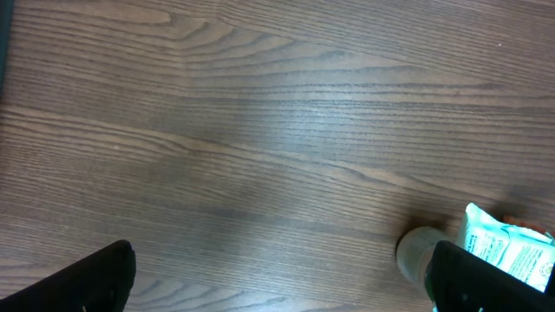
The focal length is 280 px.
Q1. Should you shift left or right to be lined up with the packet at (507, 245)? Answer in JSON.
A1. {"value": "right"}

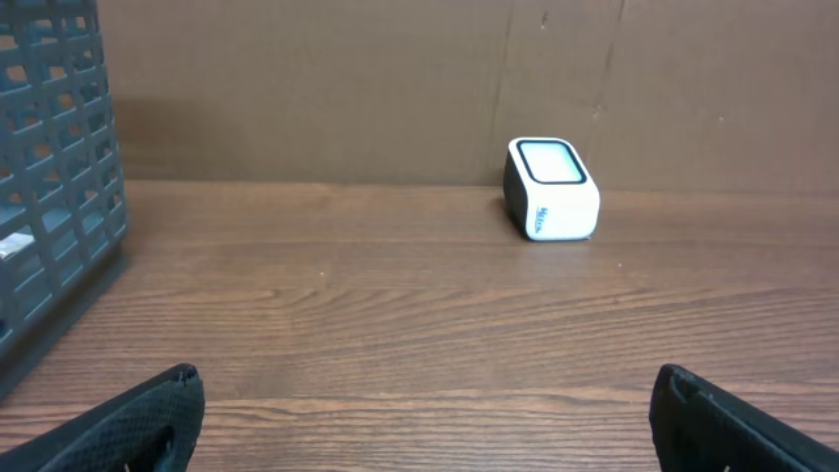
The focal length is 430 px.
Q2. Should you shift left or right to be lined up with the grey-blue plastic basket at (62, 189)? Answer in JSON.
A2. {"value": "left"}

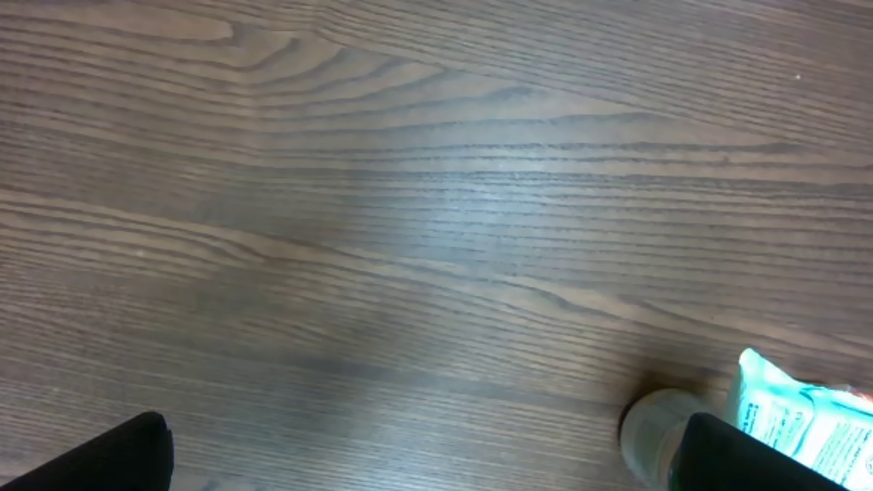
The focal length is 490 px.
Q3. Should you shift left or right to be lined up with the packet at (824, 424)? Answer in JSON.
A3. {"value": "right"}

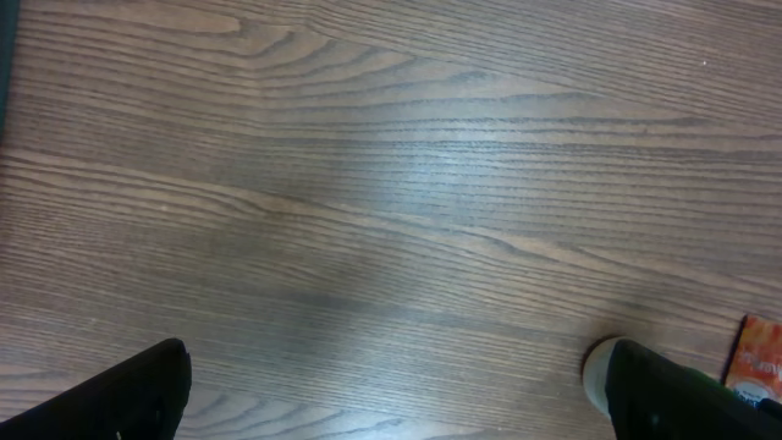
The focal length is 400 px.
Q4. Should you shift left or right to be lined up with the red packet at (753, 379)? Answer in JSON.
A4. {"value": "right"}

